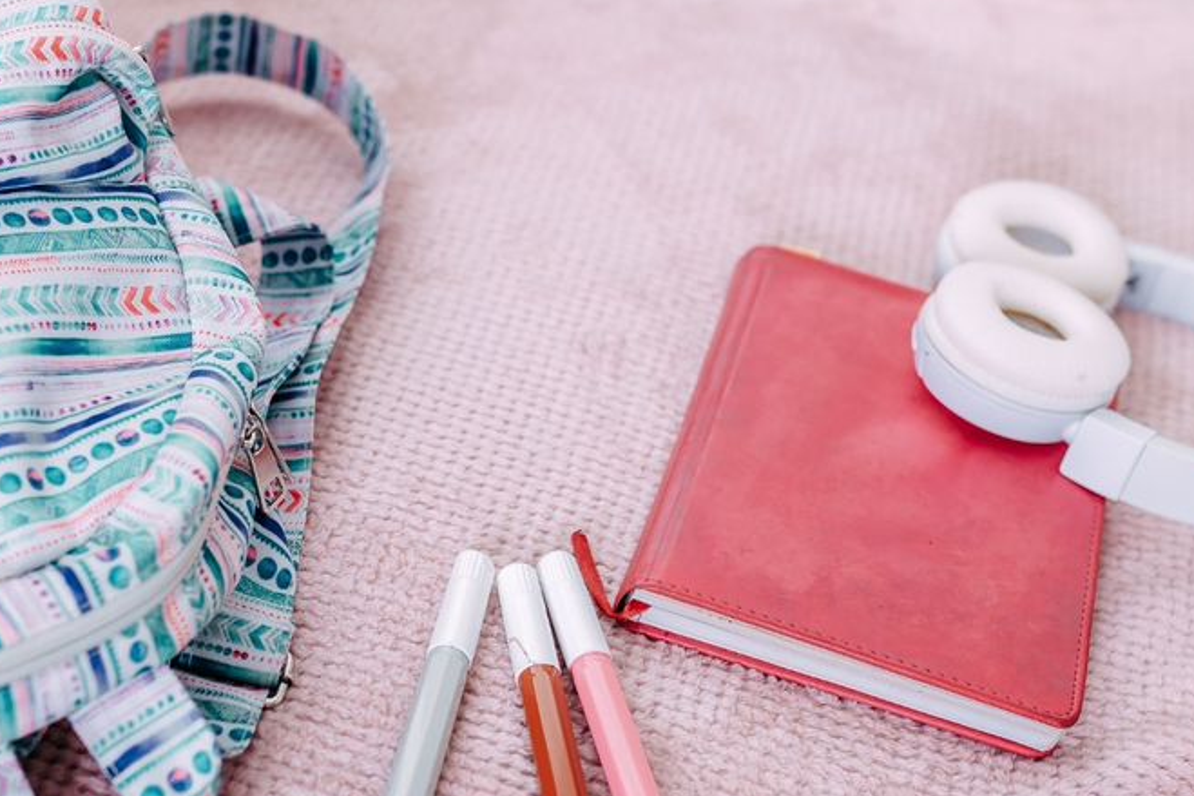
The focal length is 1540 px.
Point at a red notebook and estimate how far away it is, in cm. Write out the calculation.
Location: (865, 519)
Opposite edges: (705, 363), (1069, 724)
Span in pixels = sqrt((1069 - 705)^2 + (724 - 363)^2) = 513 px
Physical span ≈ 17.0 cm
Distance from the camera = focal length * physical span / span in pixels = 1540 * 17.0 / 513 = 51.0 cm
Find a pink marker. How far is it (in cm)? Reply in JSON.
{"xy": [620, 755], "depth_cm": 45.3}
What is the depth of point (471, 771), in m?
0.459
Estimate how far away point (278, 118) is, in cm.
67.3
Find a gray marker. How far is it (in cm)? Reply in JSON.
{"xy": [423, 746], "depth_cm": 45.2}
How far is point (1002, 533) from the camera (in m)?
0.514
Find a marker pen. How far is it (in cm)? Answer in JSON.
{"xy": [557, 767], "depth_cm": 44.9}
